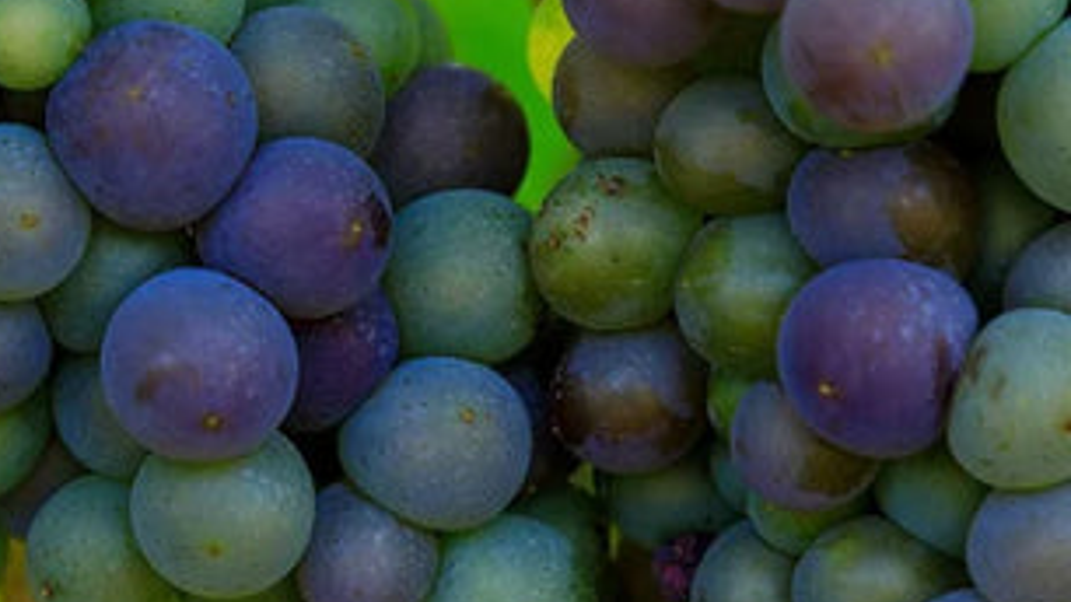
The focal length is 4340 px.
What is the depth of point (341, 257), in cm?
30.3
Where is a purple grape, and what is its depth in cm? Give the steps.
Location: (152, 124)
Endpoints: (134, 225), (173, 22)
Size in pixels = √((173 − 134)² + (225 − 22)²) = 207 px
Actual size ≈ 1.4 cm
Depth = focal length × actual size / size in pixels = 4340 × 1.4 / 207 = 29.4 cm
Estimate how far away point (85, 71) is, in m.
0.30
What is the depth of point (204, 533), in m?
0.30
